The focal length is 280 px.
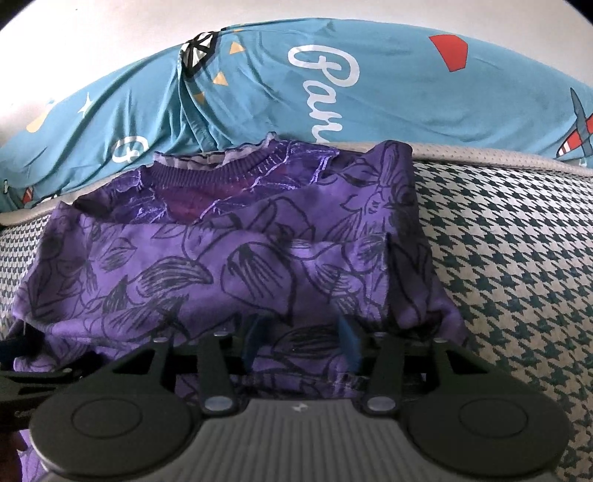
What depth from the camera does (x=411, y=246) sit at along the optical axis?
17.3 centimetres

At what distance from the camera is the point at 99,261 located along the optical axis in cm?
20.1

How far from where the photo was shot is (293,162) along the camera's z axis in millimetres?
267

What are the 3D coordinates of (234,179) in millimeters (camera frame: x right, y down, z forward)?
(-67, -77, 270)

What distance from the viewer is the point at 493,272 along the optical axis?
0.178 m

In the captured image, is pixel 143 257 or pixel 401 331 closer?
pixel 401 331

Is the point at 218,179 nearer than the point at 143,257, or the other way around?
the point at 143,257

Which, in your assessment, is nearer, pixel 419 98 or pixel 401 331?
pixel 401 331

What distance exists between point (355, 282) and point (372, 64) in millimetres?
258

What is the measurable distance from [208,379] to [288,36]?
34.5 cm

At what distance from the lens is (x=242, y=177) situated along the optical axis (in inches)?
10.63

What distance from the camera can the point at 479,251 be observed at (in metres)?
0.192

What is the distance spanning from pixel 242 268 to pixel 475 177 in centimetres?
26.6

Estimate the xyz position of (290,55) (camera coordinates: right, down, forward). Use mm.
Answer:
(-11, -230, 260)

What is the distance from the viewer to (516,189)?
0.243m

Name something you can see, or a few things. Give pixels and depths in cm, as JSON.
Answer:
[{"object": "teal bedding", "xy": [407, 92], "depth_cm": 26.8}]

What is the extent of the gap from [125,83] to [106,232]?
225 millimetres

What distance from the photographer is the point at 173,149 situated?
1.041 ft
